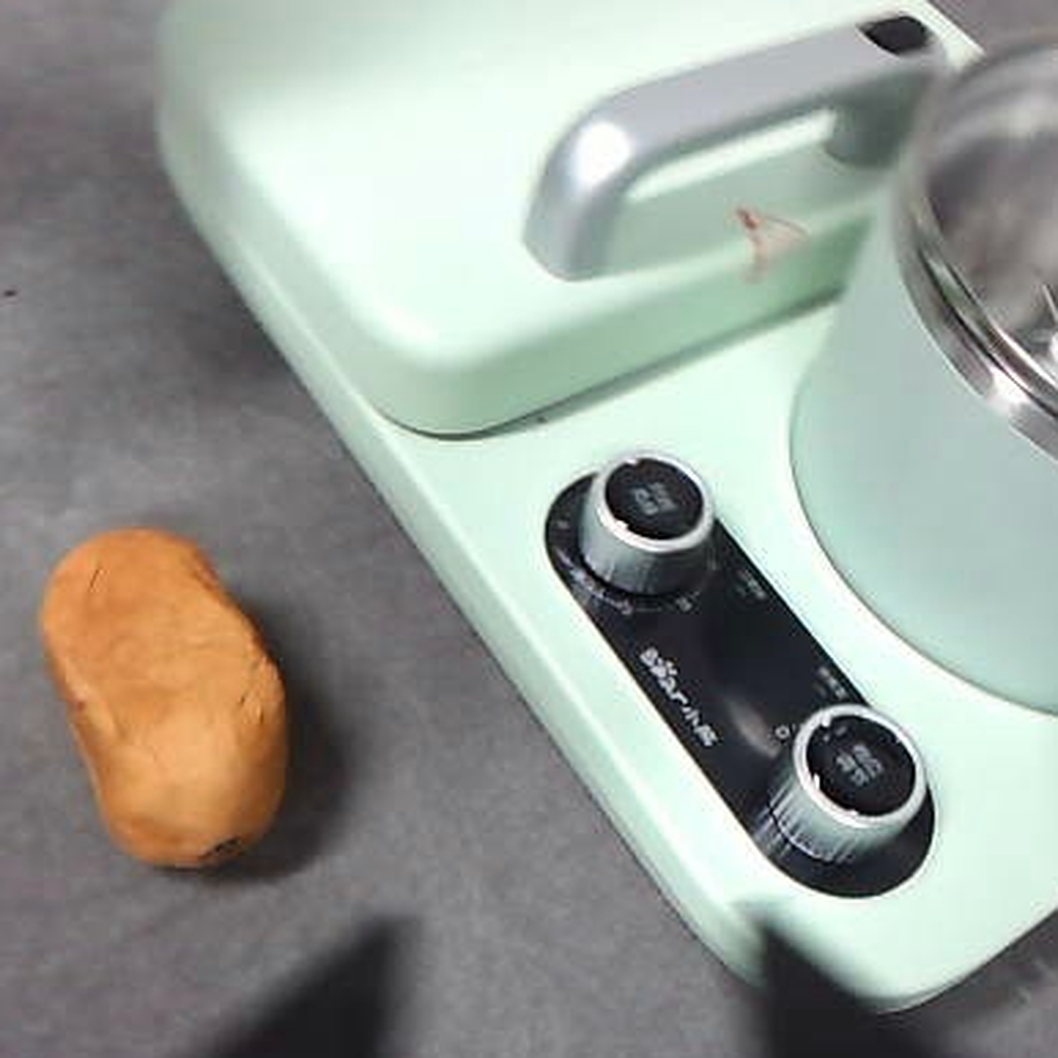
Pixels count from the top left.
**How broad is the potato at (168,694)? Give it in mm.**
It measures about 50 mm.

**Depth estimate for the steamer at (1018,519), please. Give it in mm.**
About 284 mm from the camera.

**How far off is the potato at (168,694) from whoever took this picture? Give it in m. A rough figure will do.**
Estimated at 0.30 m.

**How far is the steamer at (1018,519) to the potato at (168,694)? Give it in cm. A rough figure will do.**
About 20 cm apart.

